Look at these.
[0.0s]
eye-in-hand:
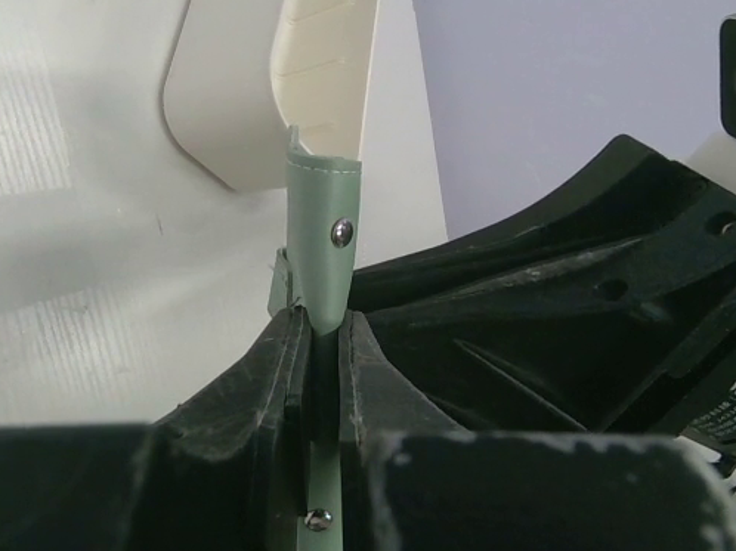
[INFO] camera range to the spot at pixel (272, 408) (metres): 0.08
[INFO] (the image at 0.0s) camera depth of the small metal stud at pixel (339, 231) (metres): 0.12
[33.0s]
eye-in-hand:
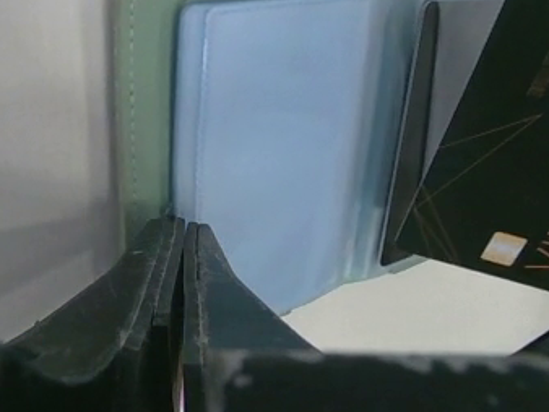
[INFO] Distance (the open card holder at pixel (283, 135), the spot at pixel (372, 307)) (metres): 0.10
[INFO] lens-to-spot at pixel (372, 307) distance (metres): 0.24
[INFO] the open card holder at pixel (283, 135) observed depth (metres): 0.17
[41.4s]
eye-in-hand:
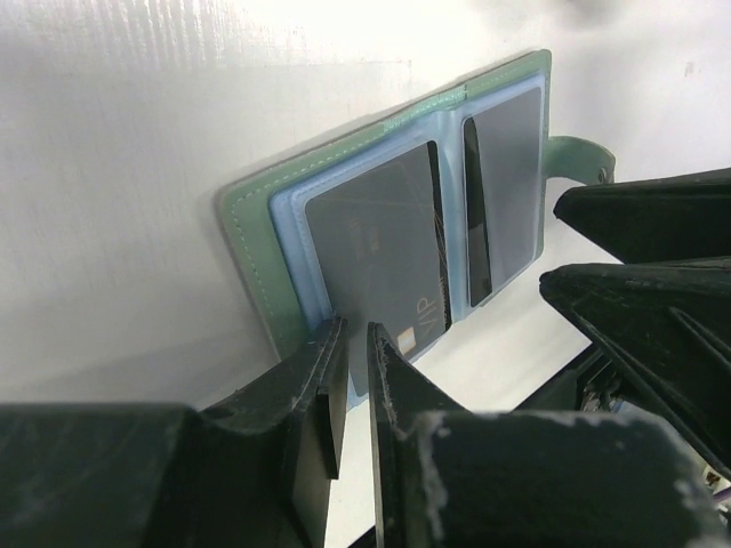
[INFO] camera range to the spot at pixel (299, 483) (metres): 0.07
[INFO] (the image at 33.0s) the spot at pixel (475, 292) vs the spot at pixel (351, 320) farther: spot at pixel (475, 292)
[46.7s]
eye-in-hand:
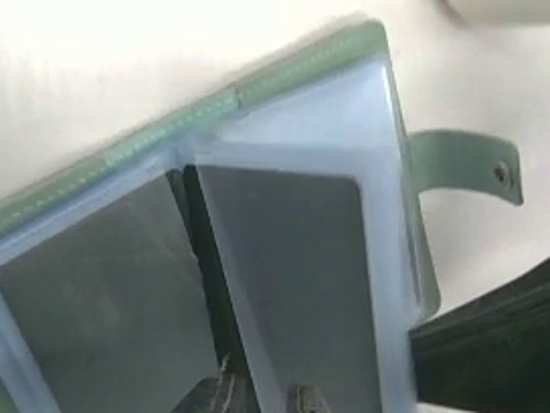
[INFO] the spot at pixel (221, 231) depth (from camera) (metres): 0.20
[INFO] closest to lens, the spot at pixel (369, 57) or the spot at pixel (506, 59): spot at pixel (369, 57)
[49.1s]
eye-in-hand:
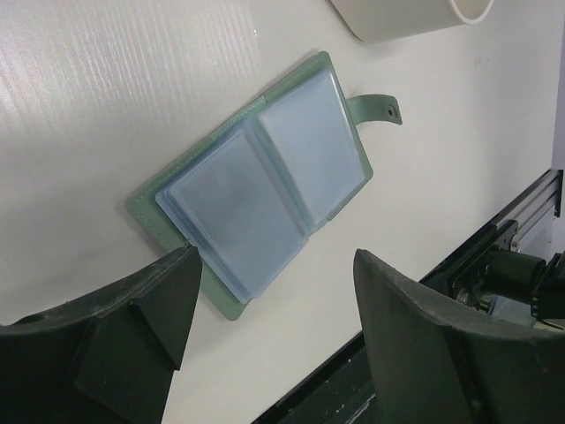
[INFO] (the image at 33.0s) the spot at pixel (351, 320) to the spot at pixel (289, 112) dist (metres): 0.10
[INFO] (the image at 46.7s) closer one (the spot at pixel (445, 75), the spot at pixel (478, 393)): spot at pixel (478, 393)
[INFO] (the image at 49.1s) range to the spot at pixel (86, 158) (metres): 0.16
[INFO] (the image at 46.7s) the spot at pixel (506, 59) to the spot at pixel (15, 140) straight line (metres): 0.19
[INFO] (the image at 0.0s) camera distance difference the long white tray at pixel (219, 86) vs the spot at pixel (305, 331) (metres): 0.17
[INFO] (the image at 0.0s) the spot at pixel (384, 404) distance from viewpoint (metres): 0.09
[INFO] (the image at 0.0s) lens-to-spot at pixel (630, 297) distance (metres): 0.16
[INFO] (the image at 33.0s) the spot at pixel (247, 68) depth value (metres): 0.15
